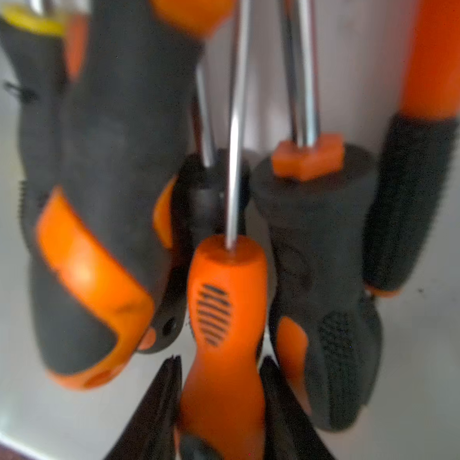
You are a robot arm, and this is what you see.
What's the camera depth reading for the slim orange screwdriver at (222, 405)?
Approx. 69 mm.
